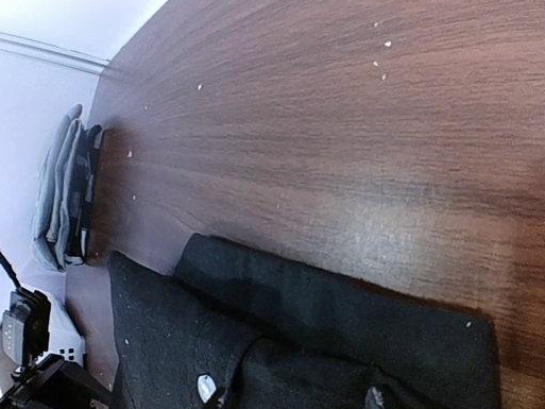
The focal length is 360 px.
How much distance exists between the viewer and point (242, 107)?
0.592 feet

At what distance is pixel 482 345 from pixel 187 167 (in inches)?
7.45

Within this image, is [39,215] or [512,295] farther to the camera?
[39,215]

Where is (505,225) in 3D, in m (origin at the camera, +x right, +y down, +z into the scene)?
(0.059, 0.005, 0.078)

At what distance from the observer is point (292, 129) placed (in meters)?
0.148

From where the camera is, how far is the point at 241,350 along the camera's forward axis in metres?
0.122

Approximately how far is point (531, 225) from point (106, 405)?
295mm

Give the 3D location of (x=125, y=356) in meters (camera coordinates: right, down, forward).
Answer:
(-0.093, 0.094, 0.200)

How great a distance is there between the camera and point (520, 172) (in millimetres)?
76

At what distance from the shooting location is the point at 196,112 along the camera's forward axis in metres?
0.225

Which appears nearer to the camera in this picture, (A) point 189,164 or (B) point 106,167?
(A) point 189,164

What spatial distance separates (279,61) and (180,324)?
0.424 feet

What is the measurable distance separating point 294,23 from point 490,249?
133 millimetres

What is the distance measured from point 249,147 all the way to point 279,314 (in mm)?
80

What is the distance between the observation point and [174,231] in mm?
223

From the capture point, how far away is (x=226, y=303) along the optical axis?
6.24 inches

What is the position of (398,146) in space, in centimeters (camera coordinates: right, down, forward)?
(3.9, -1.8, 10.7)

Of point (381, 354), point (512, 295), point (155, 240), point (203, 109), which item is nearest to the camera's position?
point (512, 295)

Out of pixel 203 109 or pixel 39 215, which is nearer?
pixel 203 109

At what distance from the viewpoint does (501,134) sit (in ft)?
0.266

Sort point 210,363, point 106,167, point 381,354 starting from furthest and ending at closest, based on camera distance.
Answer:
point 106,167 > point 210,363 > point 381,354

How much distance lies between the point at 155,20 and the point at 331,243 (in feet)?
1.180

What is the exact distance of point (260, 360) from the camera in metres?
0.116
